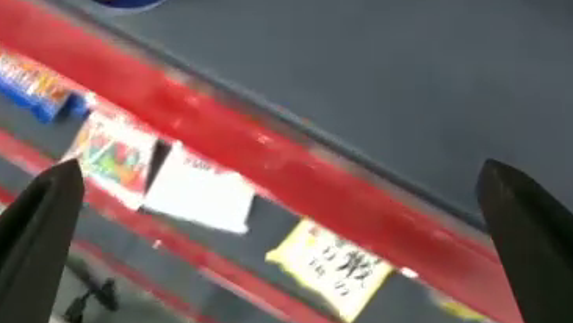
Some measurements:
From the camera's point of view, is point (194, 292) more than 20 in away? yes
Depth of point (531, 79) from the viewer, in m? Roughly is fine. Roughly 0.28 m from the viewpoint.
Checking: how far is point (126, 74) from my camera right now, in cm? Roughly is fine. Estimated at 28 cm.
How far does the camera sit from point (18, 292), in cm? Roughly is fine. It's about 8 cm away.
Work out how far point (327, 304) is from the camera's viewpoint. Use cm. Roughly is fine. Roughly 64 cm from the viewpoint.
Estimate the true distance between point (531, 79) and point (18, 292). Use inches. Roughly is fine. It comes to 11 in.
